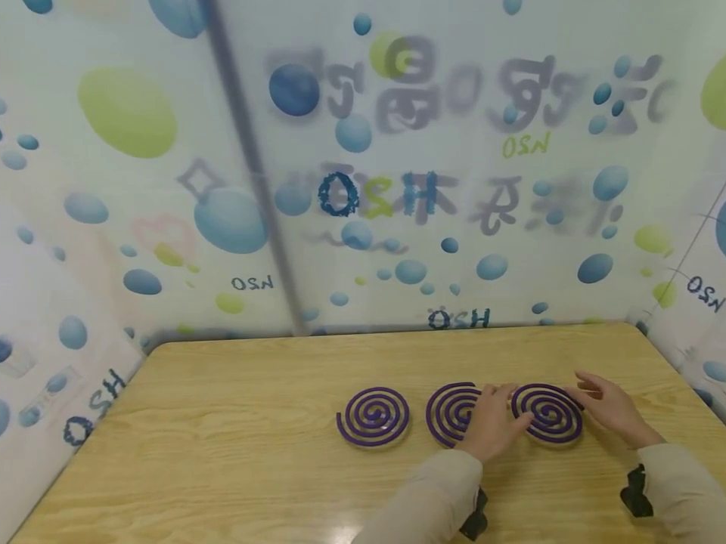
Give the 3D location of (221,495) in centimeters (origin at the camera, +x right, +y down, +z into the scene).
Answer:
(-19.4, 34.3, 50.8)

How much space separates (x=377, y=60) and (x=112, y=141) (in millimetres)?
398

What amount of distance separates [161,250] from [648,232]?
2.780ft

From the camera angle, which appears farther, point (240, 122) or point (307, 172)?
point (307, 172)

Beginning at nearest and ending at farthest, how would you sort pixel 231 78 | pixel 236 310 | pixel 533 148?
pixel 231 78 < pixel 533 148 < pixel 236 310

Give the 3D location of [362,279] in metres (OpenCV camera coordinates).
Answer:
(-0.001, 0.016, 0.705)

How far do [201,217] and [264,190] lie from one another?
123mm

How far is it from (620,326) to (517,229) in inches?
12.91

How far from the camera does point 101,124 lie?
1.709ft

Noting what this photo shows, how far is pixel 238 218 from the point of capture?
0.604 metres

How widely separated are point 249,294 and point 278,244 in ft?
0.467

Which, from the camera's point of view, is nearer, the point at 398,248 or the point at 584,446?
the point at 584,446

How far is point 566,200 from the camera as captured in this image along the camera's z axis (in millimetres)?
573

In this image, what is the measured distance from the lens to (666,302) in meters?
0.628

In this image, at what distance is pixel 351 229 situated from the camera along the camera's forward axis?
644mm

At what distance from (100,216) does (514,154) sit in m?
0.683

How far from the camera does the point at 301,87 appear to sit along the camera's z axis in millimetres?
504

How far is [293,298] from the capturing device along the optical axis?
71.5 cm

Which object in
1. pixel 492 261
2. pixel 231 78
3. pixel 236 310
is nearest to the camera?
pixel 231 78

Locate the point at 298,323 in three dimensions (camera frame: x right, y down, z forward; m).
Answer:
(-0.132, 0.118, 0.754)

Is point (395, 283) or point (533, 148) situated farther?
point (395, 283)

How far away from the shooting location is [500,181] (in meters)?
0.565

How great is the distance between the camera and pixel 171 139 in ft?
1.751
